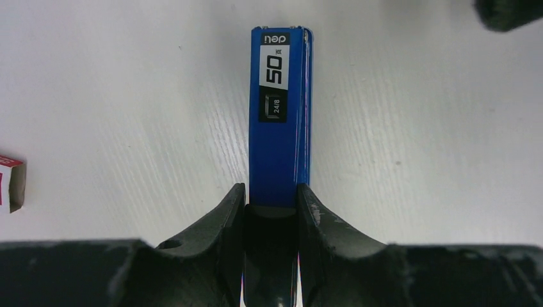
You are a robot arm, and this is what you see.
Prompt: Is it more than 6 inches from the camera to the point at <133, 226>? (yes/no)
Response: Yes

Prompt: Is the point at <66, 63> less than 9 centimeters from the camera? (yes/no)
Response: No

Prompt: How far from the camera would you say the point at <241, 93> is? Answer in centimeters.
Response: 18.9 centimeters

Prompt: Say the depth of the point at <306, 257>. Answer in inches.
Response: 3.5 inches

